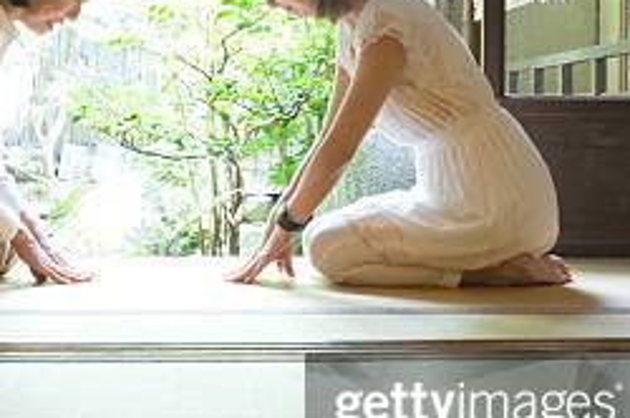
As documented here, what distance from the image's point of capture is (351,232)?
110 inches

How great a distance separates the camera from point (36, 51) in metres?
4.75

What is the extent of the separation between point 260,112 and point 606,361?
288 centimetres

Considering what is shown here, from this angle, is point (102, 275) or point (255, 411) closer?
point (255, 411)

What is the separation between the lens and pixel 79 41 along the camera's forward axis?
4818 millimetres

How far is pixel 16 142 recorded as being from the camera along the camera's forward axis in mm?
4793

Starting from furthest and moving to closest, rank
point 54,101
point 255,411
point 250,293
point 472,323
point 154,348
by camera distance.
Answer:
point 54,101, point 250,293, point 472,323, point 154,348, point 255,411

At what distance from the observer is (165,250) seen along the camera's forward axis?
4.79 m

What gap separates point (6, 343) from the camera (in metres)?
1.77

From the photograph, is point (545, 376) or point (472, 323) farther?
point (472, 323)

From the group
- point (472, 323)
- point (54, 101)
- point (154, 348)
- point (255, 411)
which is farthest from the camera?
point (54, 101)

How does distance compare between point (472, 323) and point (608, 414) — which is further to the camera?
point (472, 323)

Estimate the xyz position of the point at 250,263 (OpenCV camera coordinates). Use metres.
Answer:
(-0.15, 0.13, 2.76)

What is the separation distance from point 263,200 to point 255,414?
3.23 meters

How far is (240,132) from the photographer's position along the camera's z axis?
14.7ft

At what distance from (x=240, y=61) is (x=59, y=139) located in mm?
923

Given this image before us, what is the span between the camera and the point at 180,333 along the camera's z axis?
191 centimetres

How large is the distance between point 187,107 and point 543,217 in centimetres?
206

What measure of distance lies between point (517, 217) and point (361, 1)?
62cm

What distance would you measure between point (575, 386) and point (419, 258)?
1.23 m

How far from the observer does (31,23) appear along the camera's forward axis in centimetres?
263

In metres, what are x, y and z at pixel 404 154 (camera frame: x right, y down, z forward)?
(0.31, -0.19, 4.18)

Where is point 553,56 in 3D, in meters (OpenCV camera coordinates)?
(0.75, -0.48, 3.86)
